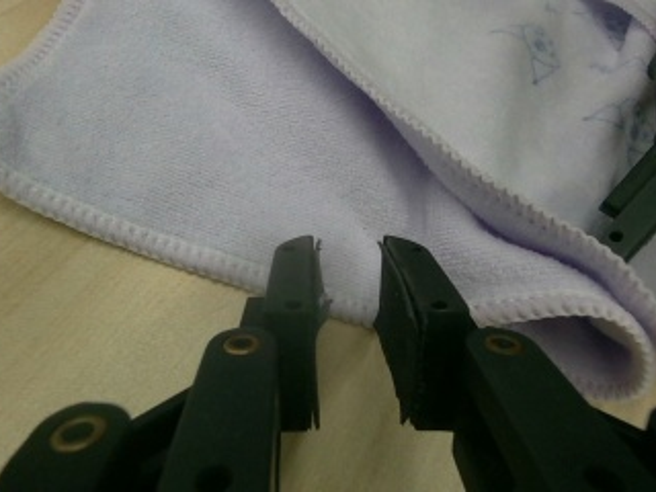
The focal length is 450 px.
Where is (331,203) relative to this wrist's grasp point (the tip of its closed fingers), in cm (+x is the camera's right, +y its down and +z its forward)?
(-0.3, -1.8, 0.1)

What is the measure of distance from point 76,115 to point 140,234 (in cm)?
3.9

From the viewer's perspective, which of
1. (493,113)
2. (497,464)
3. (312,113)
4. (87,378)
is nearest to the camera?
(497,464)

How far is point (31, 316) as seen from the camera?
100mm

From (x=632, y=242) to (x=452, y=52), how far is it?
0.099 m

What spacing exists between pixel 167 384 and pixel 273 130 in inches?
2.80

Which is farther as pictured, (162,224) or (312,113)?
(312,113)

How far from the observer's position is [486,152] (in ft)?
0.494

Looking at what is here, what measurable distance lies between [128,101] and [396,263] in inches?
3.24

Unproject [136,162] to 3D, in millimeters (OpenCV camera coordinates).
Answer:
(-46, -20, 104)

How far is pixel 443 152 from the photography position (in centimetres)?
10.4

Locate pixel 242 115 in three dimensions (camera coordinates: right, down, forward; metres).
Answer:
(-0.024, -0.036, 0.122)

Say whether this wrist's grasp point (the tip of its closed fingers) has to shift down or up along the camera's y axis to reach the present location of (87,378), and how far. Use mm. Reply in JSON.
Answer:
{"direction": "down", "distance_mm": 22}

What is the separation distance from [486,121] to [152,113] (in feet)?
0.370

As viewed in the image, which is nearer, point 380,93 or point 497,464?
point 497,464

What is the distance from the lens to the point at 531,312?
95 millimetres

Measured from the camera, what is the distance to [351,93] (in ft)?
0.432

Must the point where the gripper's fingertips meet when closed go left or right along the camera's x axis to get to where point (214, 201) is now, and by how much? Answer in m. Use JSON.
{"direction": "left", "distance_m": 0.031}

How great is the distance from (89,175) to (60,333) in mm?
37

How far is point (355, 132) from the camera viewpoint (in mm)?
126

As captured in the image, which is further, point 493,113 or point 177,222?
point 493,113

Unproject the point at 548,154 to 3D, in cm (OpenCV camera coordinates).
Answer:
(8.0, -3.3, 16.6)

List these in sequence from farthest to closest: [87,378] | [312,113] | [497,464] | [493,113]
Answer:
[493,113] → [312,113] → [87,378] → [497,464]

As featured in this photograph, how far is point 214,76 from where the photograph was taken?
127mm

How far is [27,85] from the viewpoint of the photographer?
0.123 meters

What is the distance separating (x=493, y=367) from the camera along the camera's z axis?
64 millimetres

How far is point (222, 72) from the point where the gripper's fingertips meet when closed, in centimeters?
6.9
